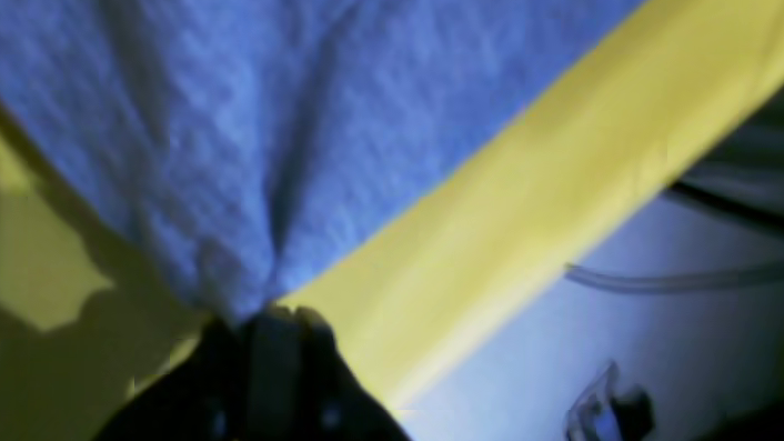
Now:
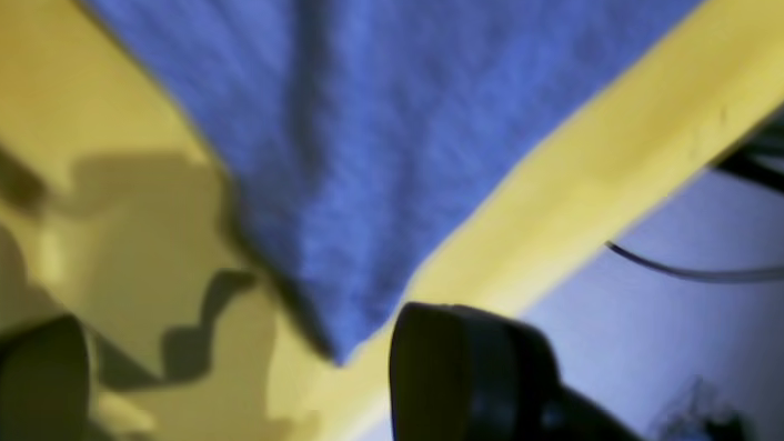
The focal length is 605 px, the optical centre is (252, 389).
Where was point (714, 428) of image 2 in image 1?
[619, 407]
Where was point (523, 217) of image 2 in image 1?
[465, 266]
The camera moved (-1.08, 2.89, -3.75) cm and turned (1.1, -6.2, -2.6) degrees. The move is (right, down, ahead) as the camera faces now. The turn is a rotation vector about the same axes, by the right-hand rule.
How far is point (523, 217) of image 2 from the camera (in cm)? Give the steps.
Same point in image 1: (465, 266)
Lens distortion: small
Corrected for the turn = (465, 266) rotated by (-1.1, 6.2, 2.6) degrees = (546, 284)
Disparity in y = 284 − 217 = 67 px
Pixels from centre = 284 − 389 = -105 px
Depth = (focal length × move down − pixels from centre × move ahead) ÷ disparity = (605 × 2.89 − (-105) × (-3.75)) ÷ 67 = (1748.45 − 393.75) ÷ 67 = 1354.7 ÷ 67 = 20.2 cm
